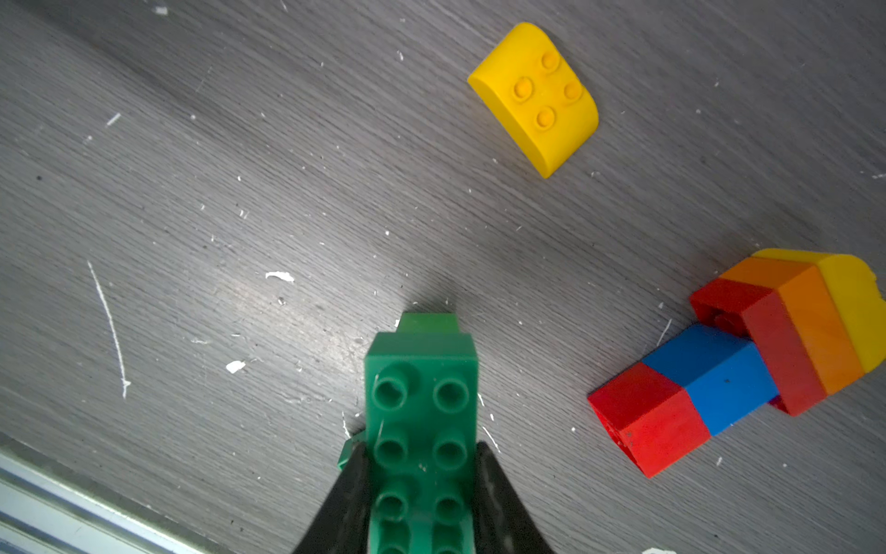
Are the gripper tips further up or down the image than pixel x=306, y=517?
up

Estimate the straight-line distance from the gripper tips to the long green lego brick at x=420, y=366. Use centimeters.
3.3

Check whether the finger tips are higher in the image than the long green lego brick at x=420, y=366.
no

